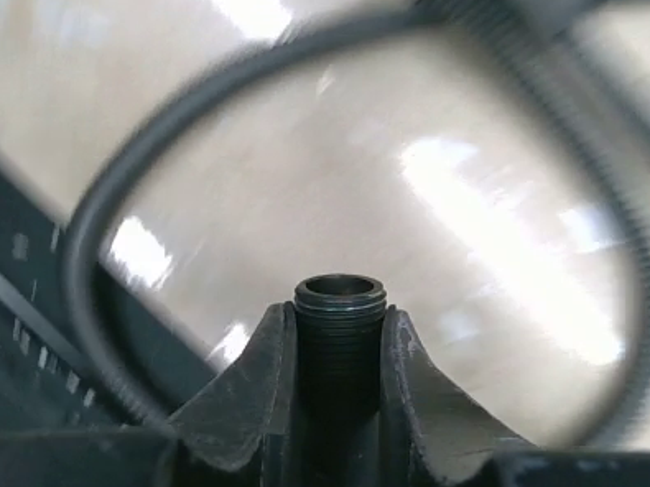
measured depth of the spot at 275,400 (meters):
0.091
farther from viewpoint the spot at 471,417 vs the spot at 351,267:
spot at 351,267
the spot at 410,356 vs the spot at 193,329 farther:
spot at 193,329
